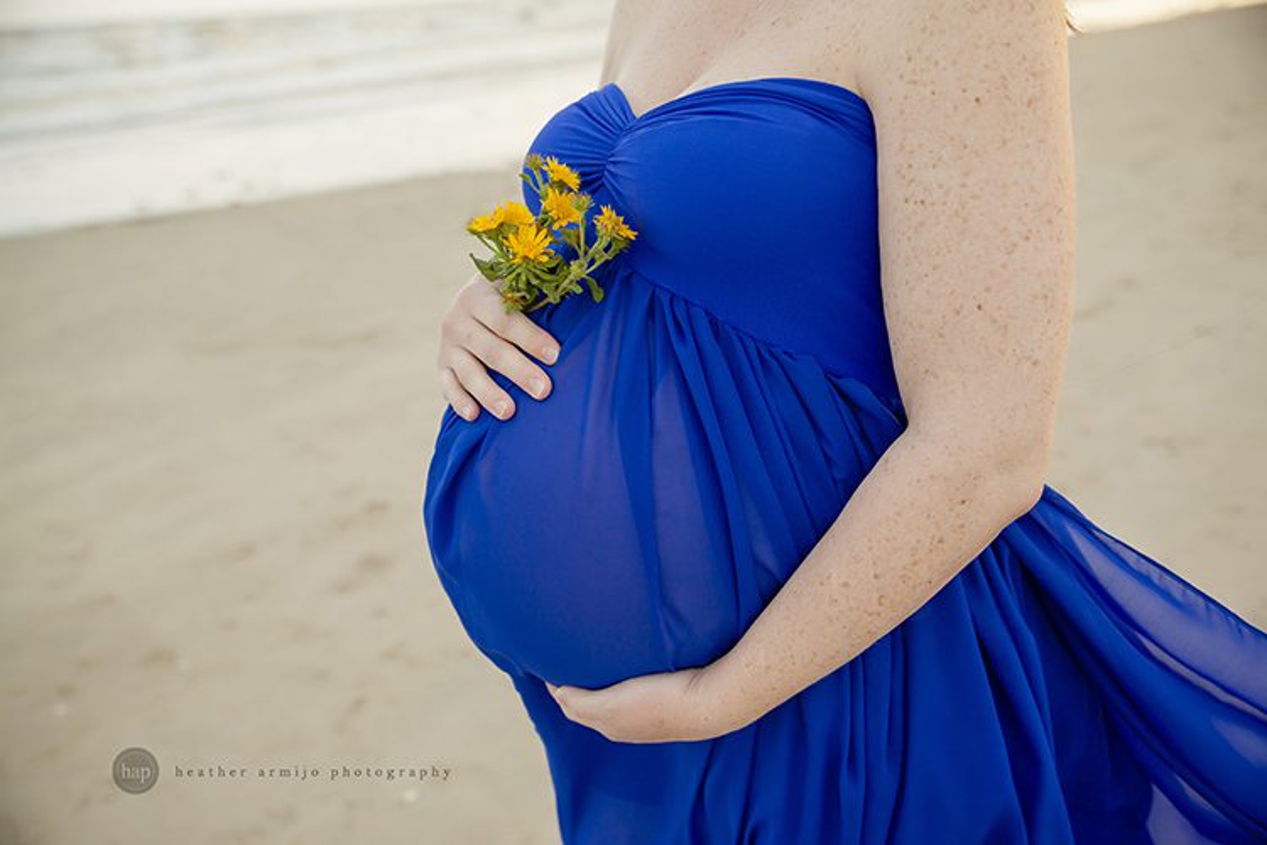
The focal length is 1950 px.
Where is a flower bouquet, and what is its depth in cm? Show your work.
Position in the image: (548, 239)
Opposite edges: (500, 288), (590, 198)
Span in the image = sqrt((590 - 500)^2 + (288 - 198)^2) = 127 px
True span: about 8.5 cm
Distance = focal length * true span / span in the image = 1950 * 8.5 / 127 = 130.5 cm
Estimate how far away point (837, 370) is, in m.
1.281
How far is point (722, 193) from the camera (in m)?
1.236
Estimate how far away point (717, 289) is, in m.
1.281
